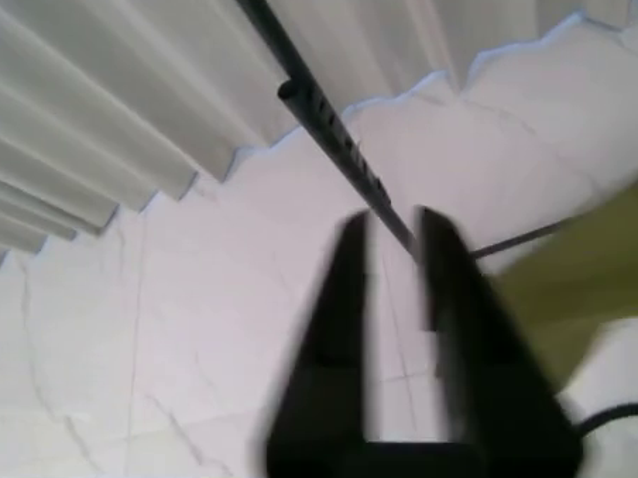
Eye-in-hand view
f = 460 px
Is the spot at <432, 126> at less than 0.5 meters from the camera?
No.

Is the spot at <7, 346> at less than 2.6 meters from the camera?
Yes.

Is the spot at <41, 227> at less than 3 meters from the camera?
Yes.

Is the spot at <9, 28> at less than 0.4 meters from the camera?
No.

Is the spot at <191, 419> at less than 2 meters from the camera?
Yes.

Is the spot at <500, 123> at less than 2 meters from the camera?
Yes.

